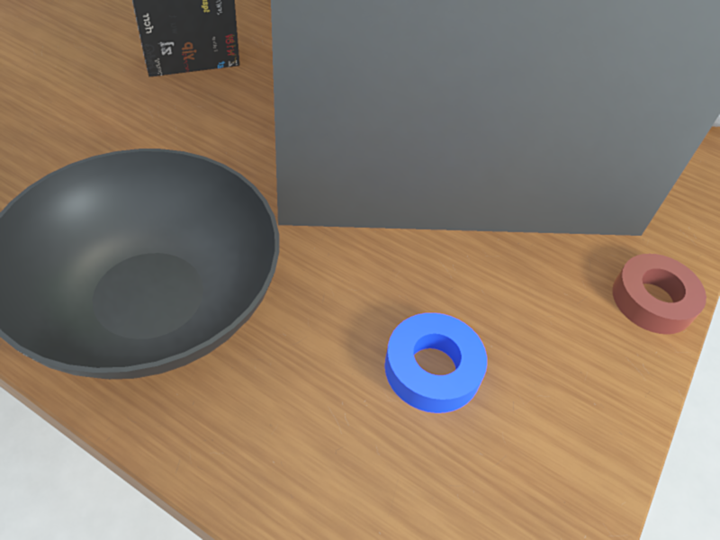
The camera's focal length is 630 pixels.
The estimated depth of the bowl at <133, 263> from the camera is 46 cm.
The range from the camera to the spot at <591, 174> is 47 cm.
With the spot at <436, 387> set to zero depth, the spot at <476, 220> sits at 10 cm.
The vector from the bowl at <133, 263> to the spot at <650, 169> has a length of 39 cm.
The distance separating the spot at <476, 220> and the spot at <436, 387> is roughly 16 cm.
